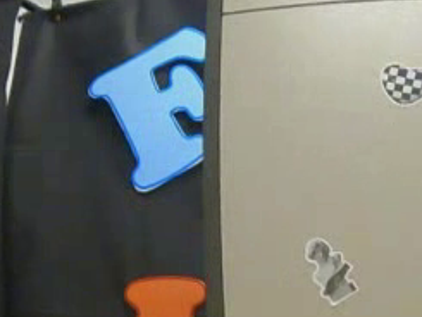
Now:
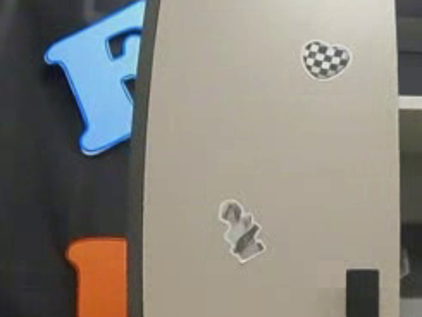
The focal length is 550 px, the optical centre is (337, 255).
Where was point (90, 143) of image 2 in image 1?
[142, 180]
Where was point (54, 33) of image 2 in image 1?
[96, 66]
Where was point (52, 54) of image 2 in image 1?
[96, 87]
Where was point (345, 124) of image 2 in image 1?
out of view
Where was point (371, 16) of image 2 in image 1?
out of view
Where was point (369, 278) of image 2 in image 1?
out of view
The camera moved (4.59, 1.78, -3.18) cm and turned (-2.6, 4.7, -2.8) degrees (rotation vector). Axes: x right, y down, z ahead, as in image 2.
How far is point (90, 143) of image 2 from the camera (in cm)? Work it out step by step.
In image 1: (142, 180)
Lens distortion: too large to triangulate
Depth by eye ≈ 98.0 cm
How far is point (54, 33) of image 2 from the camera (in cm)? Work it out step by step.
In image 1: (96, 66)
Lens distortion: too large to triangulate
Depth by eye ≈ 96.3 cm
